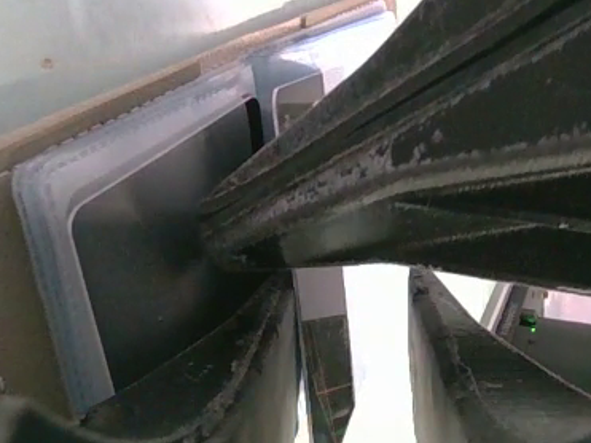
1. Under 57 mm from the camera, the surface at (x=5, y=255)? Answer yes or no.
no
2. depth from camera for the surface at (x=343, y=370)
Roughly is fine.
16 cm
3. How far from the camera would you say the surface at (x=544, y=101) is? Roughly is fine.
7 cm
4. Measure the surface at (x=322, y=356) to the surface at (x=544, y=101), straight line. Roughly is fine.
10 cm
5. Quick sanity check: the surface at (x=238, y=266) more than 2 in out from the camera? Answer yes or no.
yes
